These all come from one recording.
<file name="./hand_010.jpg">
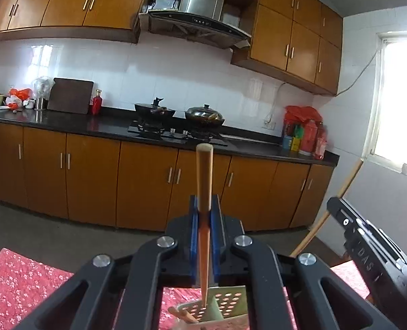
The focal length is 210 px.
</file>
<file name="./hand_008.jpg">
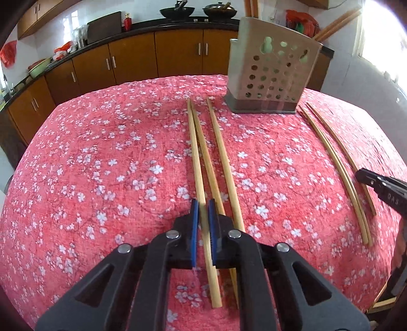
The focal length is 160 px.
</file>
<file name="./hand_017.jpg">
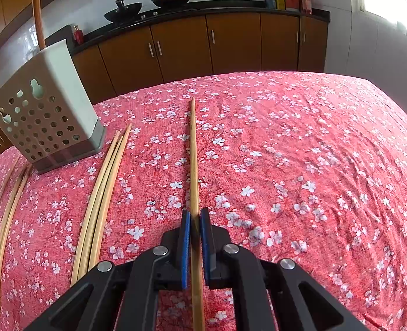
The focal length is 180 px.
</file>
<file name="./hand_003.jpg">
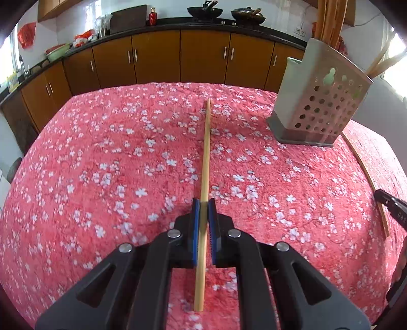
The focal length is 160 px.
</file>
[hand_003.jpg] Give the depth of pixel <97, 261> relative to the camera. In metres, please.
about 0.09 metres

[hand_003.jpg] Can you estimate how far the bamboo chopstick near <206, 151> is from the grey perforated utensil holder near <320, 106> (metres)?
about 0.15 metres

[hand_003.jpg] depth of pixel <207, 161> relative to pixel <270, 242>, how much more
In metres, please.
about 0.04 metres

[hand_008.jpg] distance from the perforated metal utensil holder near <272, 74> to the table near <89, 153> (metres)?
about 0.26 metres

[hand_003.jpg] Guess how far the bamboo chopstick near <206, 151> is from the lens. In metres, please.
about 0.16 metres

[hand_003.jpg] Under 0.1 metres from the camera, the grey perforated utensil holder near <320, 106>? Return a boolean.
false

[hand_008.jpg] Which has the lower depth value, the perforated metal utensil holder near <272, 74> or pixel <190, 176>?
pixel <190, 176>

